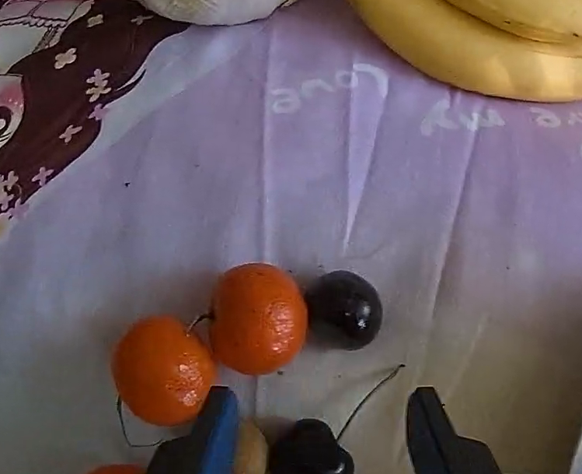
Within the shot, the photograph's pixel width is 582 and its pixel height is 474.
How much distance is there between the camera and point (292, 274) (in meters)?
0.177

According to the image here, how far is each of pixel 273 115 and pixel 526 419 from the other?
162mm

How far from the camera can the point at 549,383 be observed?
160 mm

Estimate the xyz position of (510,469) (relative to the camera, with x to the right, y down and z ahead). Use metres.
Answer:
(0.081, 0.085, 0.148)

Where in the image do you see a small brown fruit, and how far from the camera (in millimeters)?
(249,454), 138 millimeters

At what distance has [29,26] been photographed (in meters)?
0.229

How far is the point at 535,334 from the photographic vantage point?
0.548 ft

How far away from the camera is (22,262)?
180 mm

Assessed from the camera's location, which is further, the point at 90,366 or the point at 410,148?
the point at 410,148

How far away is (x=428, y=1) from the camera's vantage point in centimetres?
19.0

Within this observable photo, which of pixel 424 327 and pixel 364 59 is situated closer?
pixel 424 327

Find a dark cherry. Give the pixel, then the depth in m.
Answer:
(311, 460), 0.140 m

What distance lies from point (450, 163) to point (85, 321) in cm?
16.3

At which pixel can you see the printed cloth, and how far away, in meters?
(399,180), 0.192 meters

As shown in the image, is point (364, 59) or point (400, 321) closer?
point (400, 321)

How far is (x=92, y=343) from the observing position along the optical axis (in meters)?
0.168

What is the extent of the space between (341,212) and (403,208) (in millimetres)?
25

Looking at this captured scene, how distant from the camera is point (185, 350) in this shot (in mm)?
142

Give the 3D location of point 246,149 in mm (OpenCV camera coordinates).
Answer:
(-19, -37, 196)

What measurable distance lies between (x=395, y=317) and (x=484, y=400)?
4.6 centimetres
